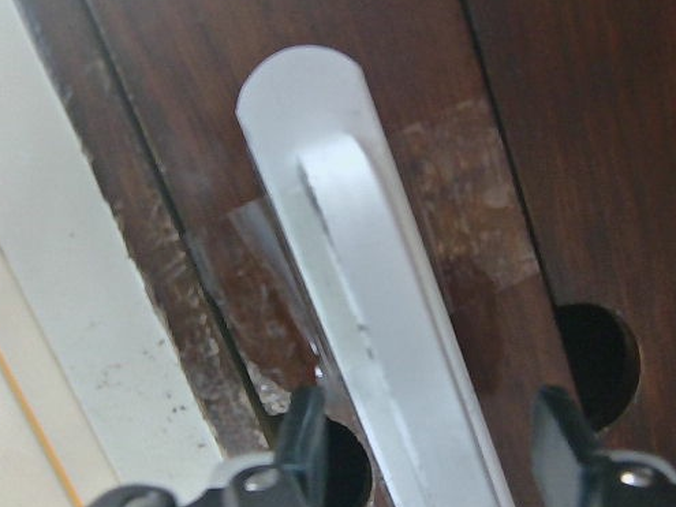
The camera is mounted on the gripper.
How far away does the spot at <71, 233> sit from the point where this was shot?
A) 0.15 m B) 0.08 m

A) 0.15 m

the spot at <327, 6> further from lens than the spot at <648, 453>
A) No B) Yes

A) No

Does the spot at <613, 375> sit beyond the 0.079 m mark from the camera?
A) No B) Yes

B) Yes

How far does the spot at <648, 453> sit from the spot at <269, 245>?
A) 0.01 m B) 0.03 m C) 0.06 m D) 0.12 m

D) 0.12 m

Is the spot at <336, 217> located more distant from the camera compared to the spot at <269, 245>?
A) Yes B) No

B) No

